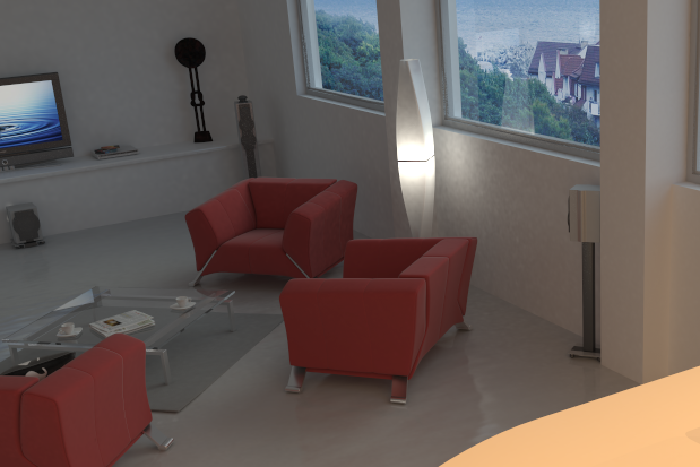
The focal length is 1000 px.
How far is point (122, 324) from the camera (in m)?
6.710
